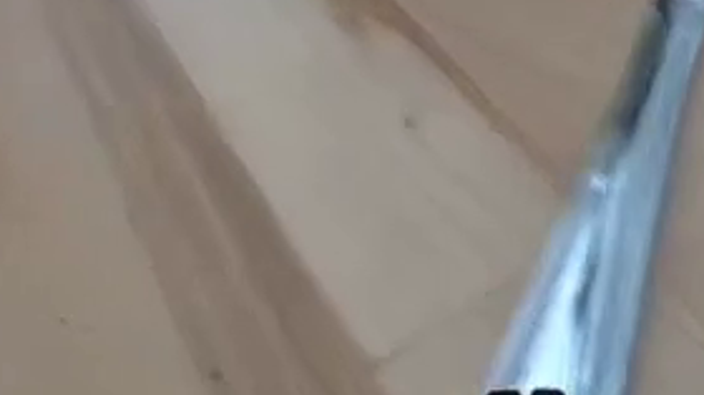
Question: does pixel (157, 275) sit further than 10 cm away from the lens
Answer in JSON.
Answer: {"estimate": true}

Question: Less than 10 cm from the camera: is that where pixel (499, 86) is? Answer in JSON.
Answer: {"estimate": false}

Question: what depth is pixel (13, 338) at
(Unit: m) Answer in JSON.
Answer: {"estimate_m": 0.153}

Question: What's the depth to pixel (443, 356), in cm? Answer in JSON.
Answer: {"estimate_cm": 12.7}

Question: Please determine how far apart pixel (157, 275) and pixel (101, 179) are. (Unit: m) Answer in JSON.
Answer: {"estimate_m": 0.031}

